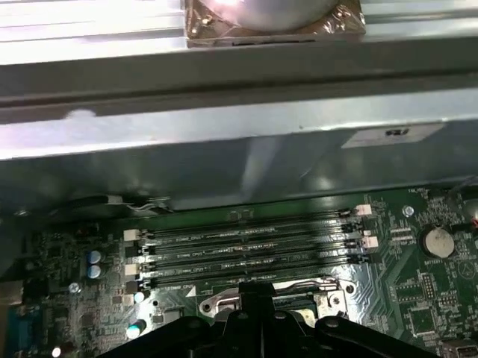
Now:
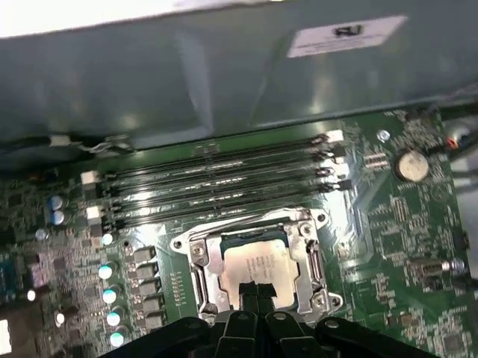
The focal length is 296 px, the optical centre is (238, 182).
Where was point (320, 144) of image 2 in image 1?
[348, 216]
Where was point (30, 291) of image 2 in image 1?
[56, 348]
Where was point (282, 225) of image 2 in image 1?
[312, 294]
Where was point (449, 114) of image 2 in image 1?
[467, 194]
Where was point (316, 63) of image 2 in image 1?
[362, 152]
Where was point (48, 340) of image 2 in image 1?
out of view
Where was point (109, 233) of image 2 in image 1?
[141, 292]
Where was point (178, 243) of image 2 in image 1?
[207, 306]
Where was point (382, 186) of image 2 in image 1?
[409, 260]
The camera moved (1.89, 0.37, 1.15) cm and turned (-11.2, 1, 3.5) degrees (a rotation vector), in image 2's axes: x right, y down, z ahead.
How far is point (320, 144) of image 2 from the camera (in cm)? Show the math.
In image 1: (348, 216)
Lens distortion: small
With the camera's turn undone = (348, 216) rotated by (11.2, -1, -3.5) degrees = (342, 151)
Disparity in x = 342 - 320 = 22 px
Pixels from centre = 342 - 238 = 104 px
Depth = (focal length * move right - pixels from centre * move ahead) / disparity = (296 * 1.89 - 104 * 1.15) / 22 = (559.44 - 119.6) / 22 = 439.84 / 22 = 20.0 cm
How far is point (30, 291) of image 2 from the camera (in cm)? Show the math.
In image 1: (56, 348)
Lens distortion: small
With the camera's turn undone = (56, 348) rotated by (11.2, -1, -3.5) degrees = (73, 290)
Disparity in x = 73 - 30 = 43 px
Pixels from centre = 73 - 238 = -165 px
Depth = (focal length * move right - pixels from centre * move ahead) / disparity = (296 * 1.89 - (-165) * 1.15) / 43 = (559.44 - (-189.75)) / 43 = 749.19 / 43 = 17.4 cm
